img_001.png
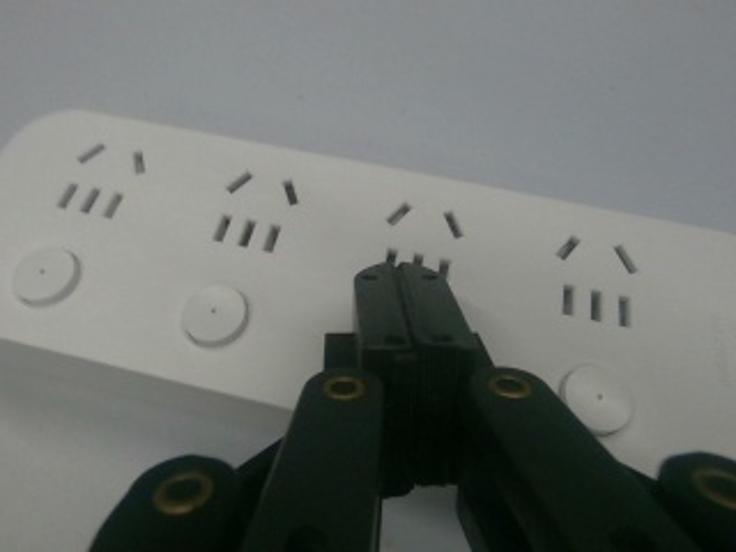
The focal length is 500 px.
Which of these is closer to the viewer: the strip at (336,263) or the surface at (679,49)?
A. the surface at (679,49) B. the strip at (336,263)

B

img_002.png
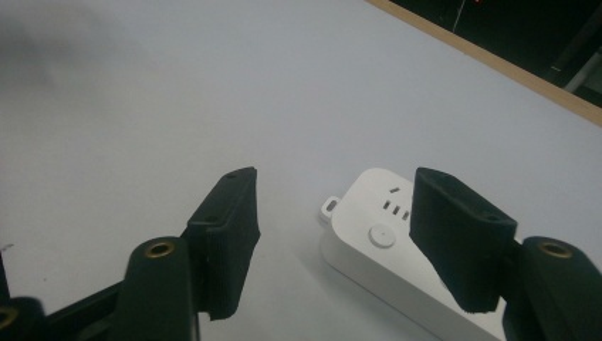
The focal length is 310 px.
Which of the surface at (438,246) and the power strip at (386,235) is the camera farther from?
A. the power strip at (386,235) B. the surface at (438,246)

A

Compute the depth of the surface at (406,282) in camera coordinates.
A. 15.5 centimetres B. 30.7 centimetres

A

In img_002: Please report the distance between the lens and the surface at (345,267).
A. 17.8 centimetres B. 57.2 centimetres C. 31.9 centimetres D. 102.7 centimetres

A

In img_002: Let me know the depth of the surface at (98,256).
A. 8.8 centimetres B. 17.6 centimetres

B

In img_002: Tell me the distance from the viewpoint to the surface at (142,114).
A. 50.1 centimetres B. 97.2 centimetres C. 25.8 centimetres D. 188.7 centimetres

C

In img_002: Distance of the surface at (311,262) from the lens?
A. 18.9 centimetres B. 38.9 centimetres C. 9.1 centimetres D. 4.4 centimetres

A

